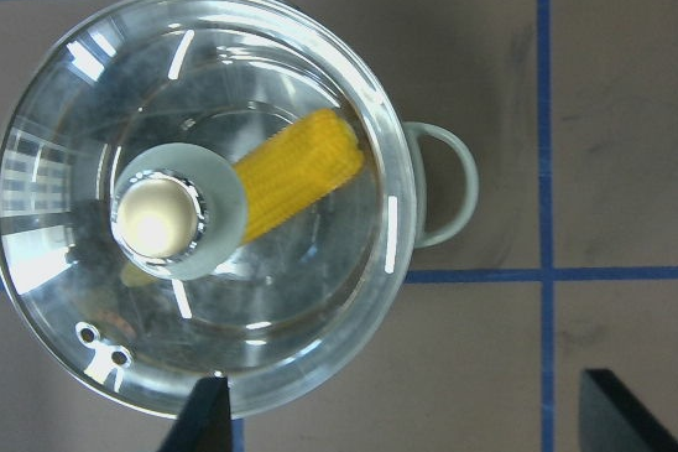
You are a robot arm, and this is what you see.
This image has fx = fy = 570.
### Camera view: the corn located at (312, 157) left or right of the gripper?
Left

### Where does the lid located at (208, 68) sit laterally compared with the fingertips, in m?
Left by 0.114 m

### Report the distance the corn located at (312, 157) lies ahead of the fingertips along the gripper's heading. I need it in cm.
Around 19.6 cm

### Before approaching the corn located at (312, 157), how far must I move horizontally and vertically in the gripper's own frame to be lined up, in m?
Left by 0.041 m and up by 0.050 m

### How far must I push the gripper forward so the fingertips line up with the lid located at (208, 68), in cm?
Around 23.8 cm

